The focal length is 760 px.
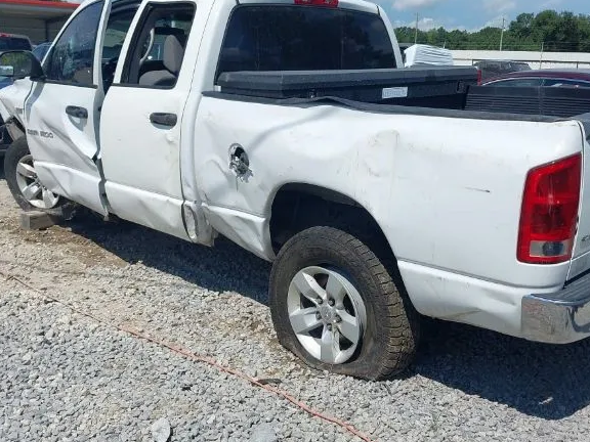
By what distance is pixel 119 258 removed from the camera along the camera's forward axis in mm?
6211

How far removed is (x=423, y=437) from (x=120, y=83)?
309 centimetres

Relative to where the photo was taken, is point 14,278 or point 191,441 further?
point 14,278

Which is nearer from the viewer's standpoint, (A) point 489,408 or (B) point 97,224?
(A) point 489,408

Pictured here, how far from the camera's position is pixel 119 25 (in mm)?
5764

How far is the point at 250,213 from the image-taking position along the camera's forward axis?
4.29 m

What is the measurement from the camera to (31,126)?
6.29 metres

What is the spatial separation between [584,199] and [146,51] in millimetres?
3493

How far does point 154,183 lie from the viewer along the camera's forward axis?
4.87m

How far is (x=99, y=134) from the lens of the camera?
5.34 meters

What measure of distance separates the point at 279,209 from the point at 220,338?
887 mm

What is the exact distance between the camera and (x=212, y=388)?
13.1 ft

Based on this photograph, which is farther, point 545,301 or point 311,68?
point 311,68

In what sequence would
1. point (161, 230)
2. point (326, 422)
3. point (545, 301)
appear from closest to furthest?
point (545, 301) → point (326, 422) → point (161, 230)

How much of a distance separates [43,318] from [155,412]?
4.87 feet

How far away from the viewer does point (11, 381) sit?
4054 millimetres

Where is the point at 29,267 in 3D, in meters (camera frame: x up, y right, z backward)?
(-0.36, -2.05, -5.94)

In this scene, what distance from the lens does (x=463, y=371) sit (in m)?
4.19

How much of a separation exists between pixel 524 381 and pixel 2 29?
44254 mm

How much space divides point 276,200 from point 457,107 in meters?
1.77

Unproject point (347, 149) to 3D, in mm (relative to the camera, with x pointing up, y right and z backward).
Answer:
(343, 254, -3634)

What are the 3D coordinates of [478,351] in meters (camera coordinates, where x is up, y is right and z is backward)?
(-0.76, 1.08, -4.46)

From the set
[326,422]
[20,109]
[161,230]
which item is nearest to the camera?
[326,422]
